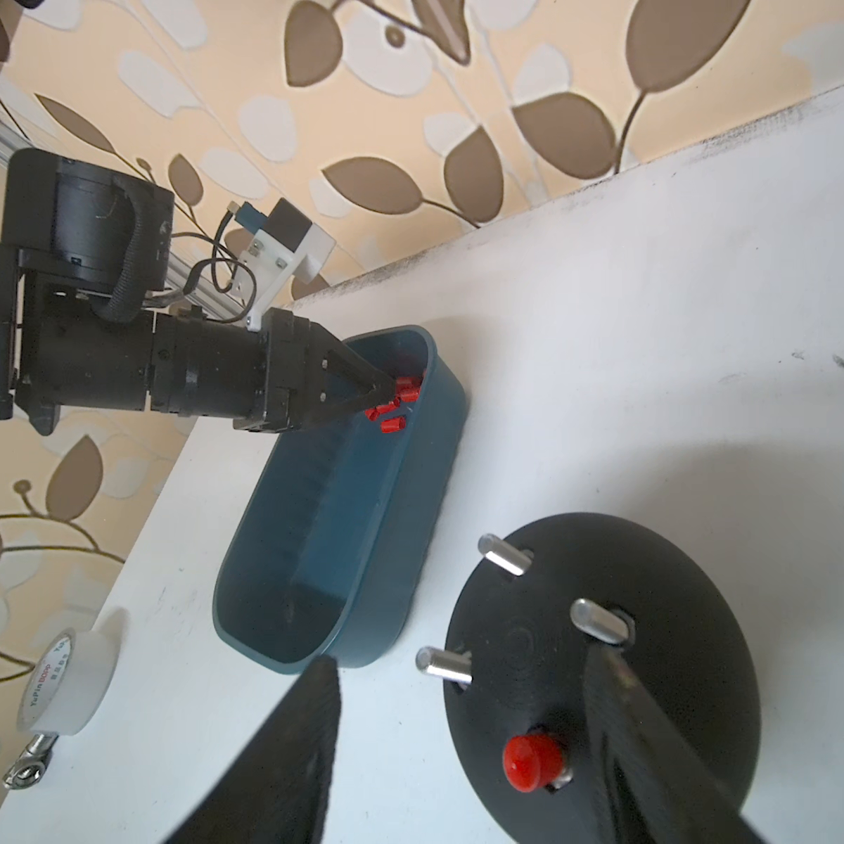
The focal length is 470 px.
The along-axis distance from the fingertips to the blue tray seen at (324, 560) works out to 248 mm.
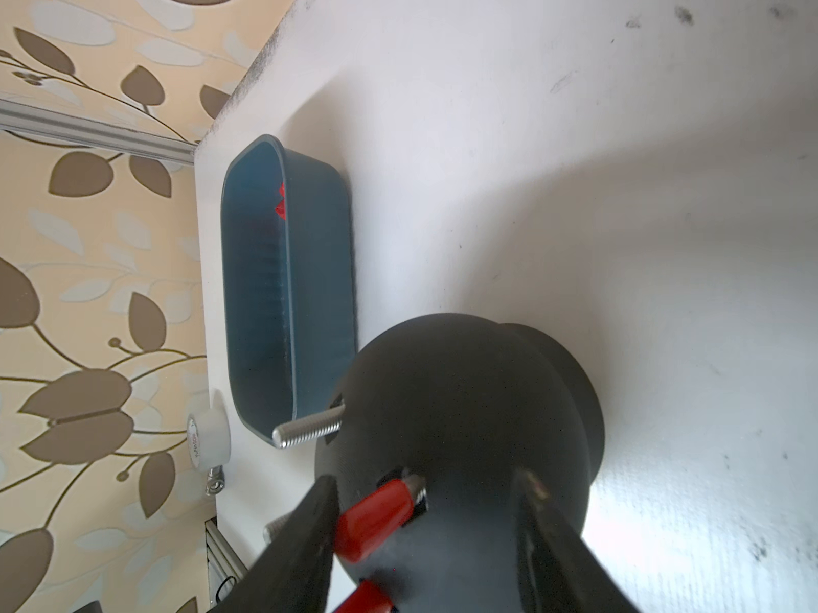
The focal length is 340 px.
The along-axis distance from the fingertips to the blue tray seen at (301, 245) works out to 200 mm.
